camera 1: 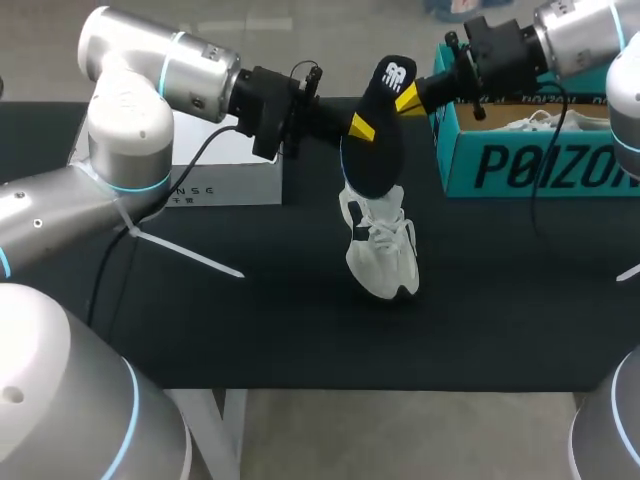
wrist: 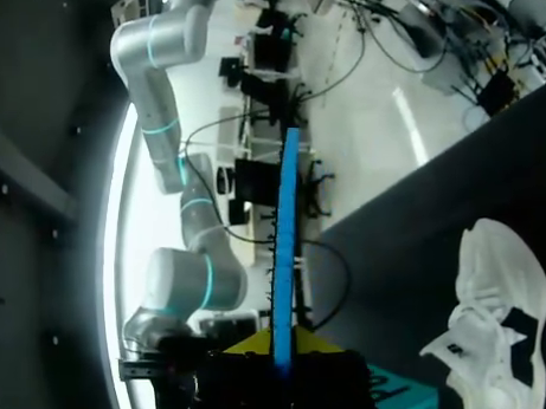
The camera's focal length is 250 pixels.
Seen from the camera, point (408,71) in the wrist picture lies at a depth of 1.29 m.
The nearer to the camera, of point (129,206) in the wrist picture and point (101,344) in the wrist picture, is point (101,344) in the wrist picture.
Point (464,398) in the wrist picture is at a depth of 0.15 m.
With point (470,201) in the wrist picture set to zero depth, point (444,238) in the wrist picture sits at 0.05 m.
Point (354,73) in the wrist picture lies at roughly 1.96 m from the camera.
